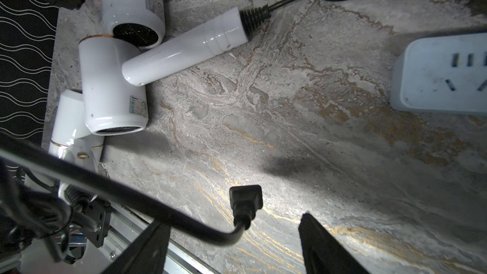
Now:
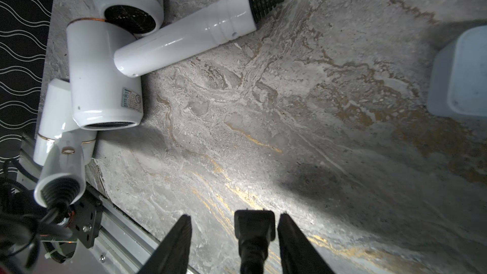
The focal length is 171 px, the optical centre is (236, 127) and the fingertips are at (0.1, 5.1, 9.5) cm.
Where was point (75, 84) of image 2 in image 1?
[88, 93]
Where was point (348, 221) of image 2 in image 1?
[332, 204]
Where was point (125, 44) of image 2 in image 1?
[131, 56]
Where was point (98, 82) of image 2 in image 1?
[108, 91]
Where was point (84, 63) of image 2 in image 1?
[96, 75]
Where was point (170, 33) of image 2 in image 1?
[173, 46]
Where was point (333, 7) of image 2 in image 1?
[312, 21]
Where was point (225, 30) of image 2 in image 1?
[221, 43]
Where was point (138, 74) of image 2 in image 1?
[144, 83]
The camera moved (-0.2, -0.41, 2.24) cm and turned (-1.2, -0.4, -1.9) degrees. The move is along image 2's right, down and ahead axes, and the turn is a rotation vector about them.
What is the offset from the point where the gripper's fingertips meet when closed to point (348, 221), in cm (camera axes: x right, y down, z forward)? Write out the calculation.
In image 1: (332, 204)
Lens distortion: small
With the camera's turn undone = (332, 204) rotated by (1.2, 0.4, 1.9) degrees = (330, 203)
Disparity in x = 330 - 348 = -18 px
Pixels from centre = 330 - 236 = 94 px
Depth = (focal length * move right - pixels from centre * move ahead) / disparity = (171 * (-0.2) - 94 * 2.24) / (-18) = (-34.2 - 210.56) / (-18) = -244.76 / (-18) = 13.6 cm
Right of the camera ~ 9.0 cm
Down from the camera ~ 7.0 cm
From the fingertips = (right, down, depth) - fingertips = (9.0, 7.0, 13.6) - (0.1, 5.1, 9.5) = (8.9, 1.9, 4.1) cm
Between the fingers? no
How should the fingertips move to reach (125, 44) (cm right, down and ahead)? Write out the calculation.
In image 1: (131, 56)
Lens distortion: small
With the camera's turn undone = (131, 56) rotated by (1.2, 0.4, 1.9) degrees = (134, 49)
Disparity in x = 134 - 125 = 9 px, too small to triangulate
Estimated depth ~ 21.8 cm
Right of the camera ~ -14.1 cm
Down from the camera ~ -9.9 cm
From the fingertips = (right, down, depth) - fingertips = (-14.1, -9.9, 21.8) - (0.1, 5.1, 9.5) = (-14.2, -15.0, 12.3) cm
Between the fingers? no
